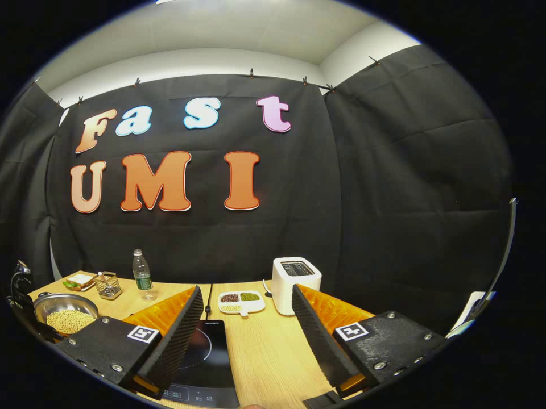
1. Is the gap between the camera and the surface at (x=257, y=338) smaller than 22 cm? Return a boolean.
False
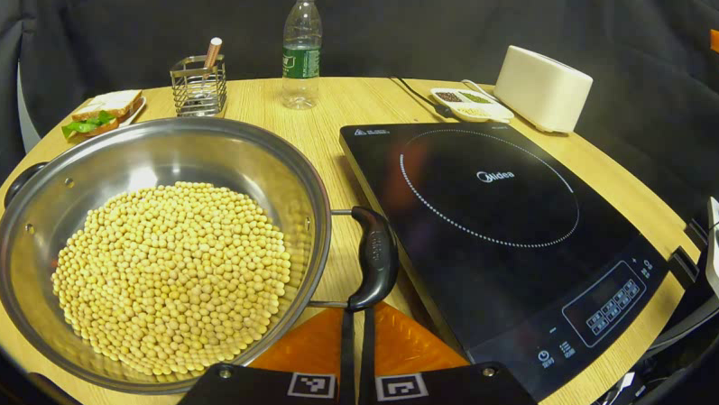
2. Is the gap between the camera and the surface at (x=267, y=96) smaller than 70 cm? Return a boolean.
True
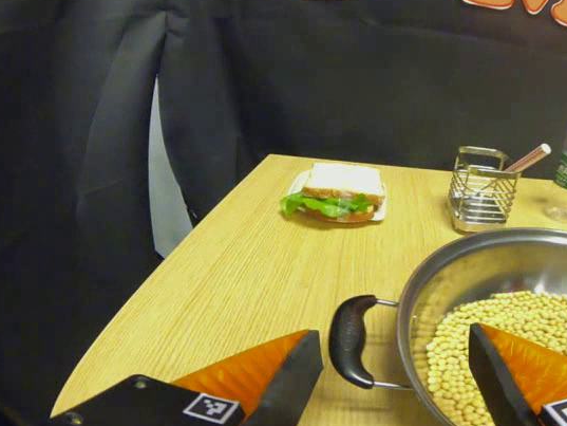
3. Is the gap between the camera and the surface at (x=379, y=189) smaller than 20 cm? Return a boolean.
False
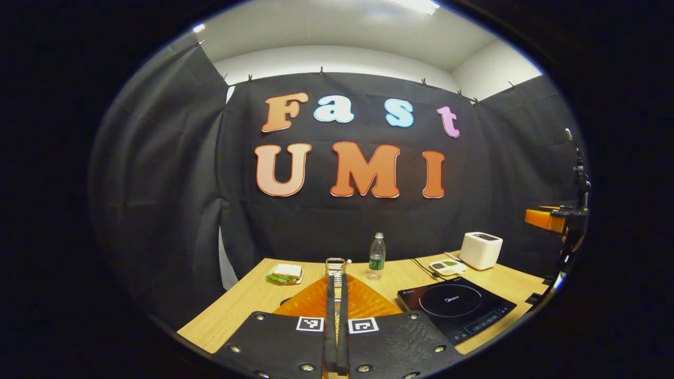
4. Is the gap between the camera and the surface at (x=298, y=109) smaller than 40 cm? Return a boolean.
False
